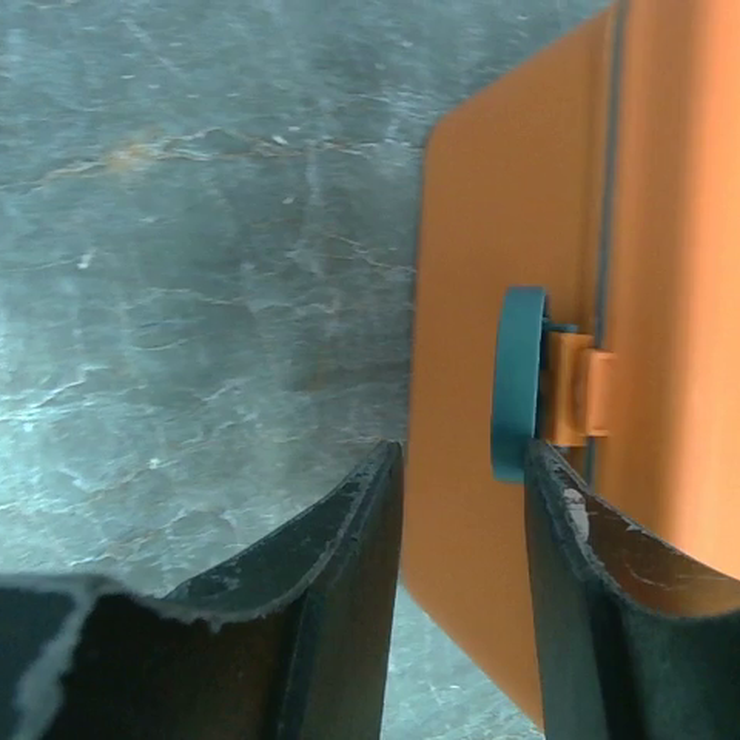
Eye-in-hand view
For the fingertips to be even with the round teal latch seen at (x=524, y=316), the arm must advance 3 cm.
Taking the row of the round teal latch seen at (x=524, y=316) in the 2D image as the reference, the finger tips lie below it.
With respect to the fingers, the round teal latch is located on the right.
